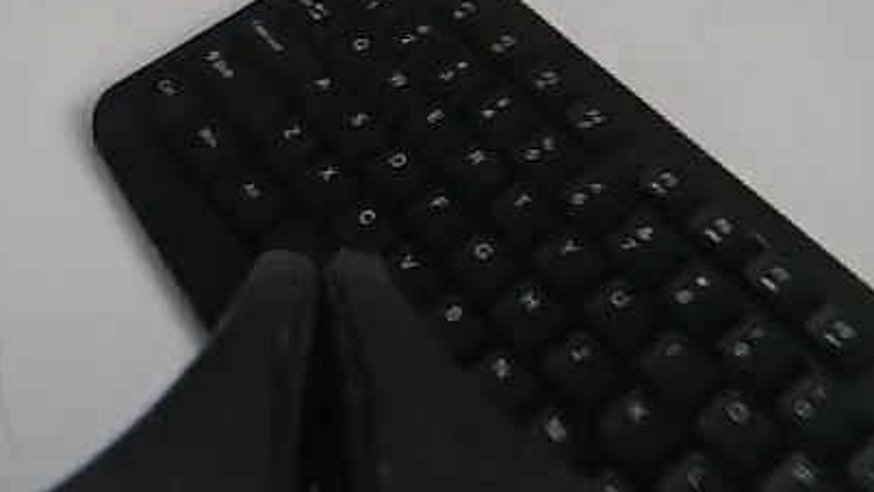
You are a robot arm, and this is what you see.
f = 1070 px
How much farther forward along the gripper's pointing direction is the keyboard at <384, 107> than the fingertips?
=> Approx. 20.5 cm
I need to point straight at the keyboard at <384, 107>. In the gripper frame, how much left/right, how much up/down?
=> 2.6 cm right, 4.7 cm down
